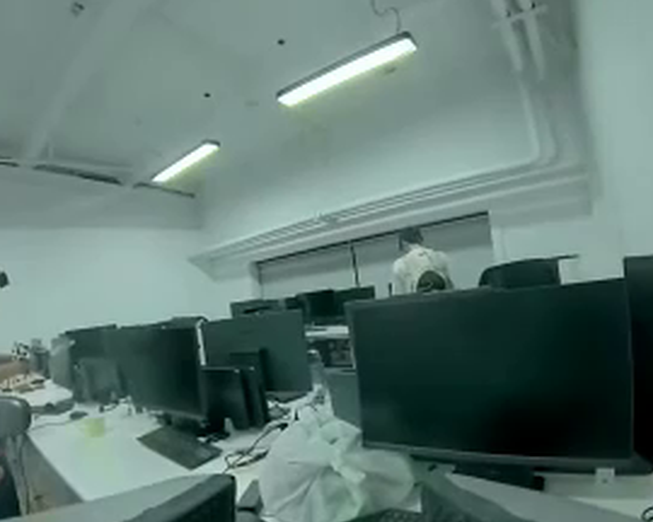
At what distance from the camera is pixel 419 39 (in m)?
2.982

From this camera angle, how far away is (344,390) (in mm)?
962

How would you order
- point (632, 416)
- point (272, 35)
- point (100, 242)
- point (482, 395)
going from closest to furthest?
point (632, 416) → point (482, 395) → point (272, 35) → point (100, 242)

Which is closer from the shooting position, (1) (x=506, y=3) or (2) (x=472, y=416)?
(2) (x=472, y=416)

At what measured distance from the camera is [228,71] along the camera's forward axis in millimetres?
3234

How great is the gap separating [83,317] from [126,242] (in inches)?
46.30

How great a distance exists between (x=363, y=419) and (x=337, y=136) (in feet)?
12.463

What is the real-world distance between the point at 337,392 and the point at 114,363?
1.680m

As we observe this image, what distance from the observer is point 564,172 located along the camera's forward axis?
2932 millimetres

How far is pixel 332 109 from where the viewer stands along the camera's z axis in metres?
4.061

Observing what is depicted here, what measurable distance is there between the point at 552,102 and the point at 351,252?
9.036 ft

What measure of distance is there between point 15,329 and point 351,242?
13.235 ft

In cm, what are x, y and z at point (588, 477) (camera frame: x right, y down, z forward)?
(57.1, 45.9, 60.3)

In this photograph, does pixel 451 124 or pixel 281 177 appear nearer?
pixel 451 124

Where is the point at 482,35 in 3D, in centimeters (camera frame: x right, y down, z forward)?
(136.9, -204.0, 286.8)

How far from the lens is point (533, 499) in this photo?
66mm

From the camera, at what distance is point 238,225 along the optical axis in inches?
200.18

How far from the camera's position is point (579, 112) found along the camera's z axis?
109.22 inches

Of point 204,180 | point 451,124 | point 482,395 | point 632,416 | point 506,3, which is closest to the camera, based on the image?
point 632,416

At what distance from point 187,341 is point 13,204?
399.1cm

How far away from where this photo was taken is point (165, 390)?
49.36 inches

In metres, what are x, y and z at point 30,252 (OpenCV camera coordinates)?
(-3.389, -0.158, 3.540)

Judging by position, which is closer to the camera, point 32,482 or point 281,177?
point 32,482
